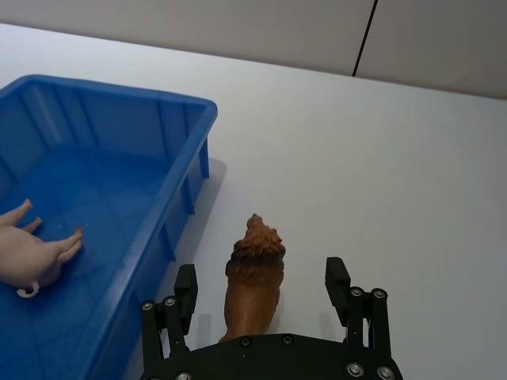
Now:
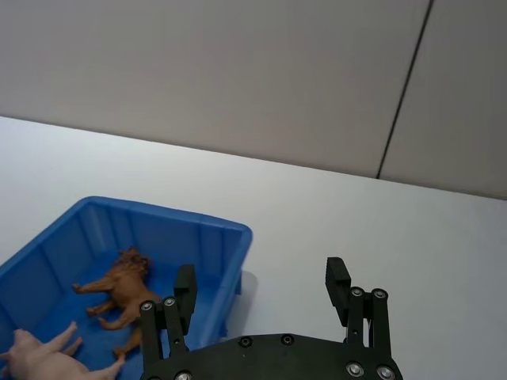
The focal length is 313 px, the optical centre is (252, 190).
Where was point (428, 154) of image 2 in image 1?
[404, 46]
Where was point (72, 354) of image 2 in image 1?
[30, 231]
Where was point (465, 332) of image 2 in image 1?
[426, 204]
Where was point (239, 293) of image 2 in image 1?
[207, 177]
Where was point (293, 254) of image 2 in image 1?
[262, 143]
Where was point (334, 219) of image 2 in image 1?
[305, 112]
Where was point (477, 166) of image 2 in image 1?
[452, 59]
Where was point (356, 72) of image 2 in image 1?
out of view
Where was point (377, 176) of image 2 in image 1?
[351, 74]
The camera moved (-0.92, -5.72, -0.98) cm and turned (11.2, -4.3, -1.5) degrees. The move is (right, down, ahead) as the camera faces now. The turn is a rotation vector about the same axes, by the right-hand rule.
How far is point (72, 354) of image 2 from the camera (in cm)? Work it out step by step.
Same point in image 1: (30, 231)
Lens distortion: small
Without the rotation = (30, 231) rotated by (-11.2, 4.3, 1.5) degrees = (53, 286)
Parallax in y = 286 - 354 = -68 px
Pixels from centre = 286 - 190 = 96 px
Depth = (focal length * move down - pixels from centre * move ahead) / parallax = (313 * (-5.72) - 96 * (-0.98)) / (-68) = (-1790.36 - (-94.08)) / (-68) = -1696.28 / (-68) = 24.9 cm
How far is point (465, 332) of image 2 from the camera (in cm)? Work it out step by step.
Same point in image 1: (426, 204)
Lens distortion: small
Without the rotation = (426, 204) rotated by (-11.2, 4.3, 1.5) degrees = (463, 274)
Parallax in y = 274 - 332 = -58 px
Pixels from centre = 274 - 190 = 84 px
Depth = (focal length * move down - pixels from centre * move ahead) / parallax = (313 * (-5.72) - 84 * (-0.98)) / (-58) = (-1790.36 - (-82.32)) / (-58) = -1708.04 / (-58) = 29.4 cm
